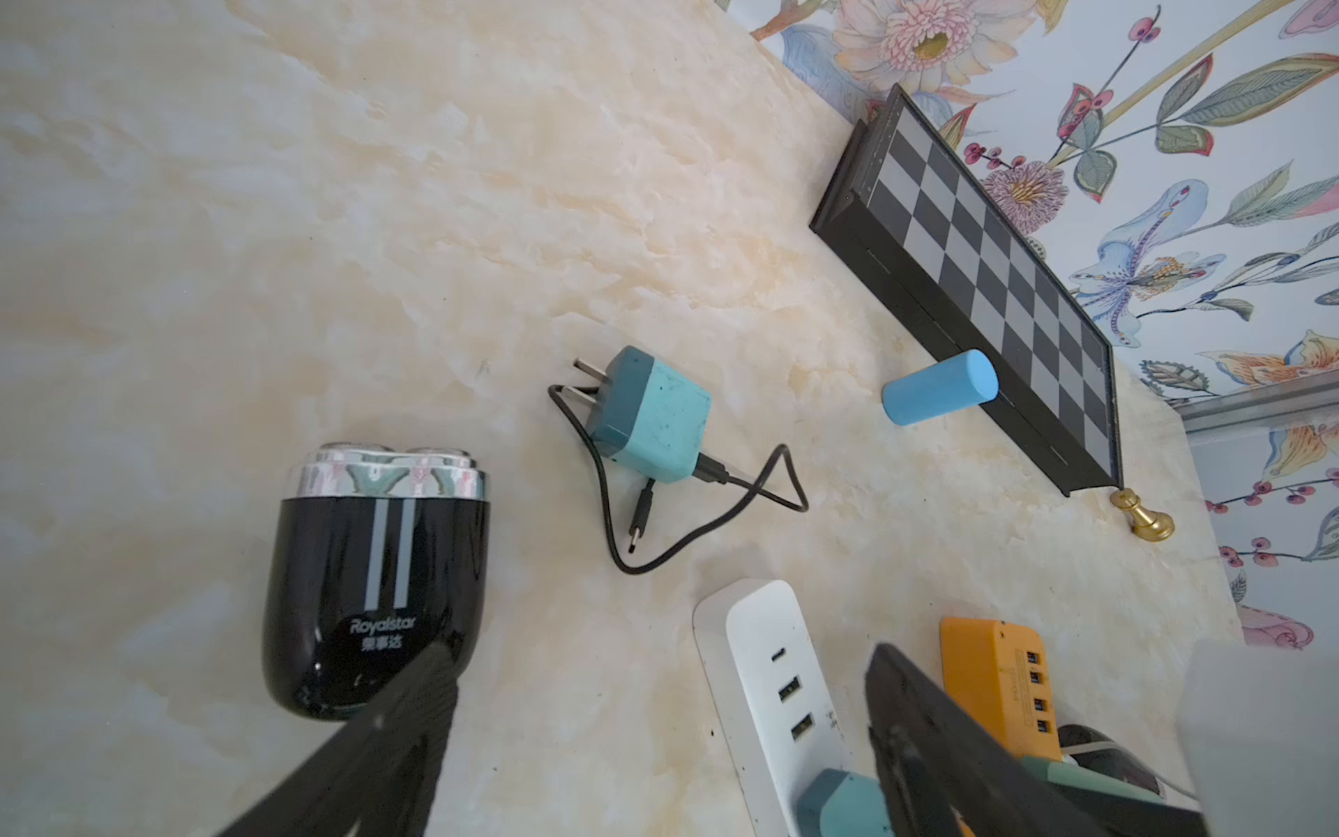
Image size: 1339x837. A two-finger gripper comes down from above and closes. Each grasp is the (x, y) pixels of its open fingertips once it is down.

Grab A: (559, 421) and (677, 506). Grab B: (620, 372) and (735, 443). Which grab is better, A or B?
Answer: A

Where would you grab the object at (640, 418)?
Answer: [[556, 421], [690, 488]]

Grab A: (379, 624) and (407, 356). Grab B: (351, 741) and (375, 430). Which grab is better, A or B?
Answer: B

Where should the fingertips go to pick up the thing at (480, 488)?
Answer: [[225, 575], [512, 575]]

